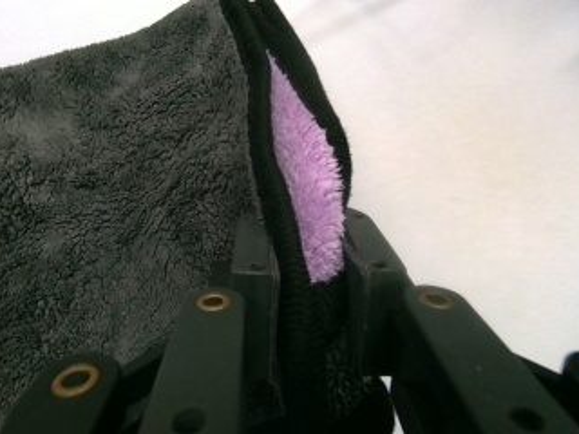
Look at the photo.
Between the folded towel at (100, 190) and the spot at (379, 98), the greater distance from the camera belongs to the spot at (379, 98).
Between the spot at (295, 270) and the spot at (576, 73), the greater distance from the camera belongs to the spot at (576, 73).
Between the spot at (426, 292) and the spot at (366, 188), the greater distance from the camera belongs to the spot at (366, 188).
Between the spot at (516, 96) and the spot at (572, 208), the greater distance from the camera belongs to the spot at (516, 96).
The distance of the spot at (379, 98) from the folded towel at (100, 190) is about 6.6 inches.
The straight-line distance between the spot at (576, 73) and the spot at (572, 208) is 4.5 inches.
